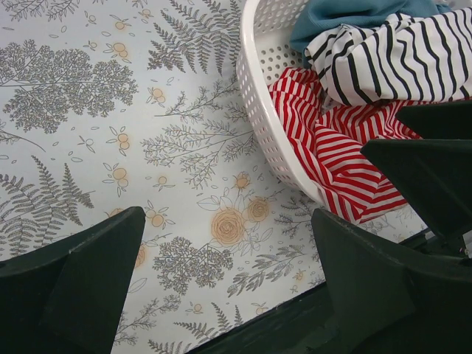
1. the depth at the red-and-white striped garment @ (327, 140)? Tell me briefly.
Maybe 30.3 cm.
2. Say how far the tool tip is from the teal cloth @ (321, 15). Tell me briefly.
Something like 28.2 cm.
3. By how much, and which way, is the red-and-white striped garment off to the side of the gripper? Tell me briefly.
10.2 cm right, approximately.
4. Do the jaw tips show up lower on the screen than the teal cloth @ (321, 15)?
Yes.
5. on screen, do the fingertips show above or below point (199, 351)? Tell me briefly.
The fingertips appear above point (199, 351) in the photo.
